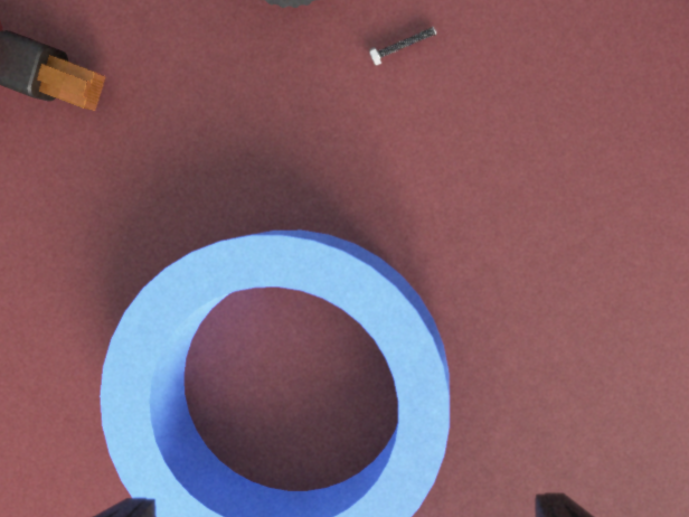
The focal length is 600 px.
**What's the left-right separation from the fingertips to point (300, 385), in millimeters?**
left: 26 mm

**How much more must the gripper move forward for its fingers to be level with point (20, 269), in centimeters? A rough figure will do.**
9 cm

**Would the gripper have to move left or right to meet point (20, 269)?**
left

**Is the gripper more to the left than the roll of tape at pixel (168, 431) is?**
no

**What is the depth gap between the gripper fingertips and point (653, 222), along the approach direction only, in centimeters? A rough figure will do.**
8 cm

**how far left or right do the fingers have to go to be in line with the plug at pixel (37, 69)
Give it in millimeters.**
left: 101 mm

